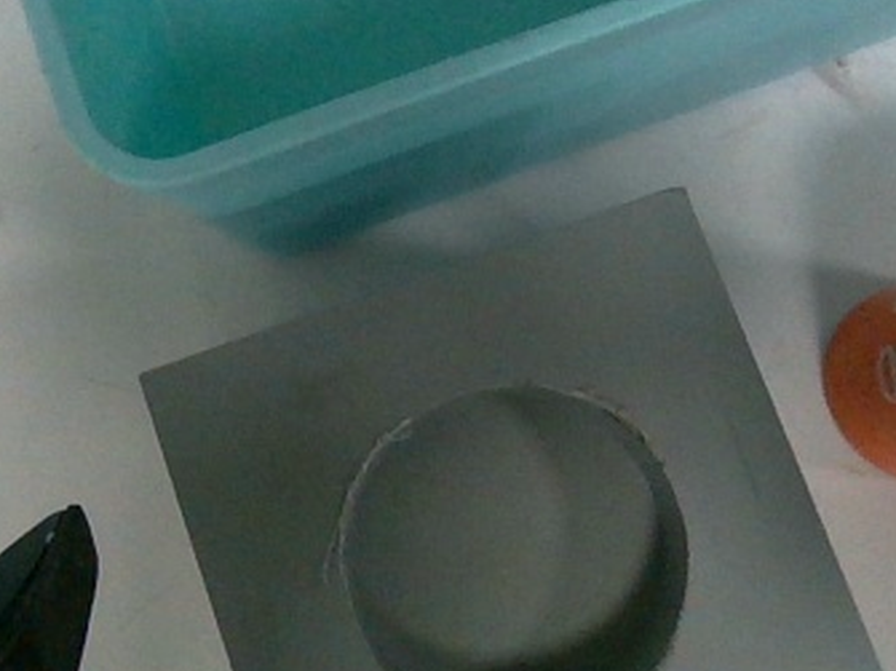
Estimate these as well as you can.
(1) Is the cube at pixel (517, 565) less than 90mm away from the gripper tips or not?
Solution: Yes.
